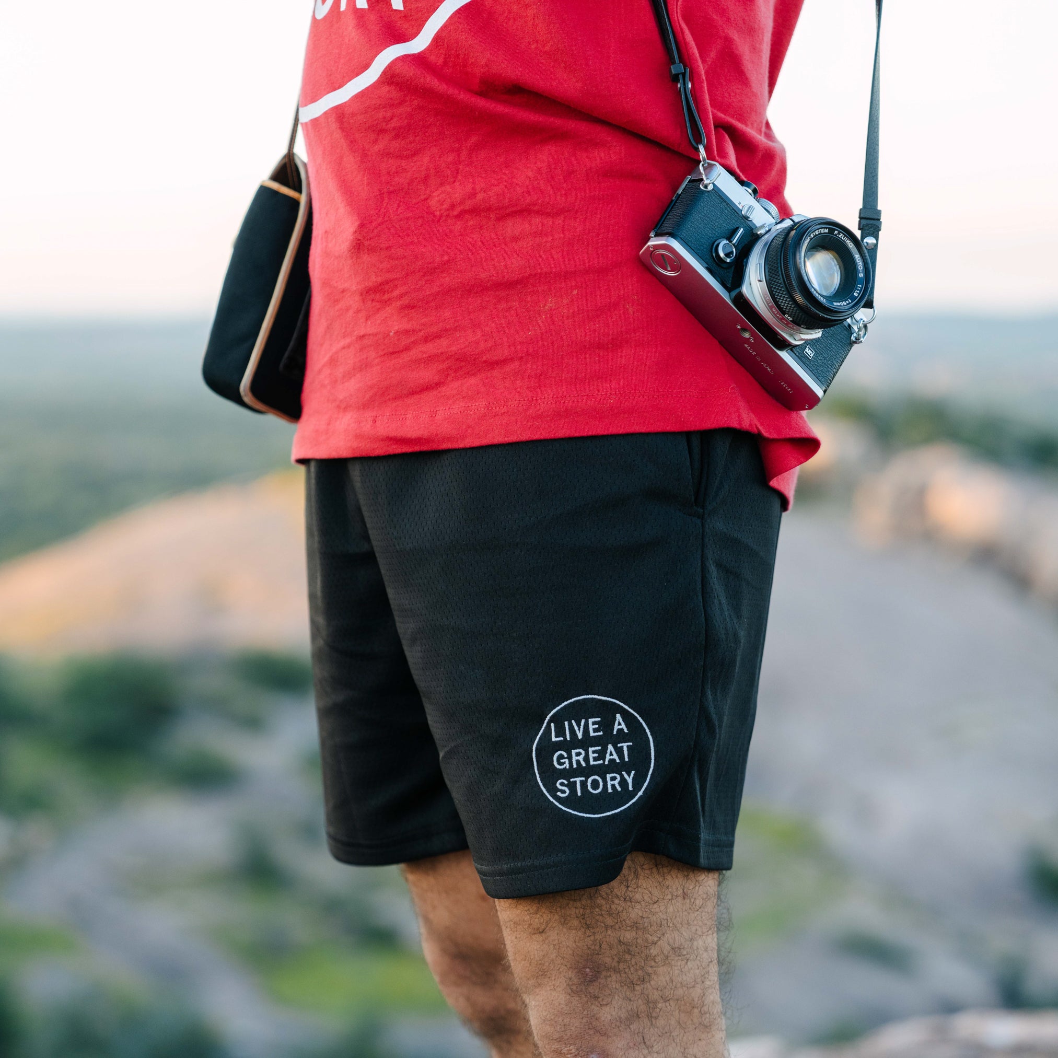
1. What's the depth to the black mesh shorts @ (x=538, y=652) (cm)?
91.0 centimetres
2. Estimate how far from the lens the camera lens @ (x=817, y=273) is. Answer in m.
0.906 metres
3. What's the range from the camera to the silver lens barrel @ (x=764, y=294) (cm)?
90.0 centimetres
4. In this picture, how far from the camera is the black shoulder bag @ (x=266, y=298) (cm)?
110.1 centimetres
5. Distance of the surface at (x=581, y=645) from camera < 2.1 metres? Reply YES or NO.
YES
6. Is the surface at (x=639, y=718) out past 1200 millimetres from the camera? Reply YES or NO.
NO
